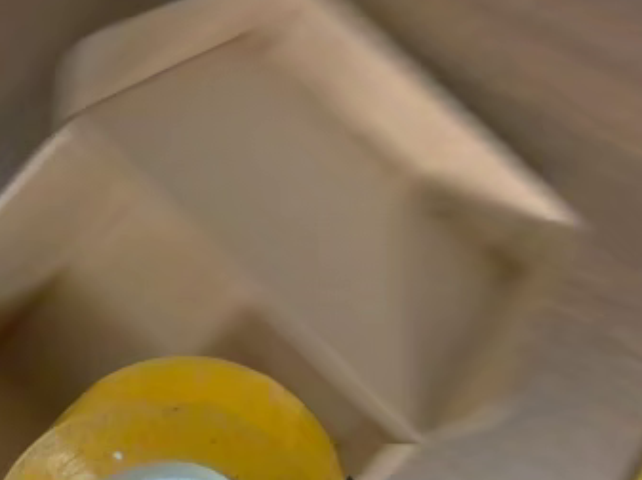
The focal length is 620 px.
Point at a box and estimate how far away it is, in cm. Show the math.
Position in the image: (267, 214)
Endpoints: (53, 136), (410, 449)
Size in the image = sqrt((410 - 53)^2 + (449 - 136)^2) = 475 px
True size ≈ 19.2 cm
Distance = focal length * true size / size in the image = 620 * 19.2 / 475 = 25.1 cm
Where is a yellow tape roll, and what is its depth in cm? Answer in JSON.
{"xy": [160, 431], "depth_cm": 8.5}
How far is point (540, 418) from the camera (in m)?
0.34
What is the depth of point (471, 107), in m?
0.34
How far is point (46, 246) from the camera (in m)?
0.32
